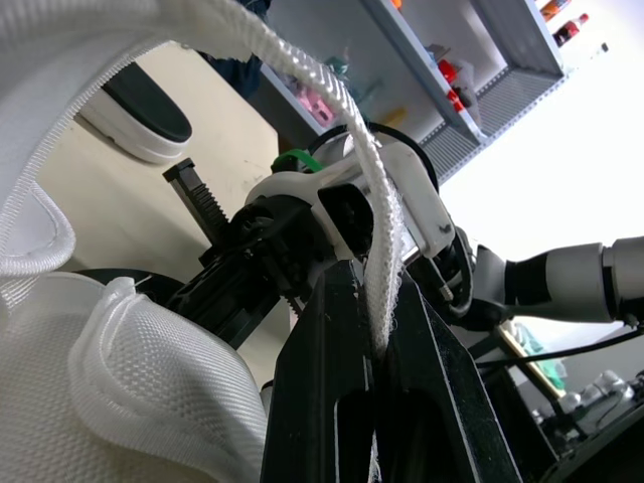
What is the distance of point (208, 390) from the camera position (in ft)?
0.29

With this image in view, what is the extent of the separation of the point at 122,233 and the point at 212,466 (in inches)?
7.10

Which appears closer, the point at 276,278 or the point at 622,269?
the point at 276,278

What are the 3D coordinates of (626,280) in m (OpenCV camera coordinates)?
(0.229, 0.029, 0.294)

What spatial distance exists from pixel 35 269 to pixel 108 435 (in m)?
0.05

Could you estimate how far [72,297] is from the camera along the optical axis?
0.11 m

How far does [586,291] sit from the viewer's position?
30.4 cm

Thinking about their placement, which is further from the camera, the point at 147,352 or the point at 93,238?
the point at 93,238

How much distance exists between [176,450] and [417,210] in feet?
0.38

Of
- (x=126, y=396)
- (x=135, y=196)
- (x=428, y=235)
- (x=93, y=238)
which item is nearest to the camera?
(x=126, y=396)

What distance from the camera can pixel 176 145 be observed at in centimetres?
30.1

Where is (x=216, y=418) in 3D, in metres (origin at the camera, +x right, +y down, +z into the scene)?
(-0.023, 0.038, 0.085)

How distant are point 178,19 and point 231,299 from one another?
0.12 m

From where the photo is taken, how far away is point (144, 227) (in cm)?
24.4

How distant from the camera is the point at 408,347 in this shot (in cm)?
6.0

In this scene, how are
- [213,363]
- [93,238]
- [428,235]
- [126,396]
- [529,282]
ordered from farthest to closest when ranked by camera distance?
[529,282], [93,238], [428,235], [213,363], [126,396]

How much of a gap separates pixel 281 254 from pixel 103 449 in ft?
0.36

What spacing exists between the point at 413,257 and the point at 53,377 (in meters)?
0.12

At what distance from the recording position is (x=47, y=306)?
0.10m

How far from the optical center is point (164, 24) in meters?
0.06

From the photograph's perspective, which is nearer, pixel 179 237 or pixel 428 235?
pixel 428 235

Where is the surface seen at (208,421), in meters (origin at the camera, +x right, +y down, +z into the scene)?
(-0.024, 0.038, 0.083)

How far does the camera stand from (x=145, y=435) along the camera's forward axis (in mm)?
73
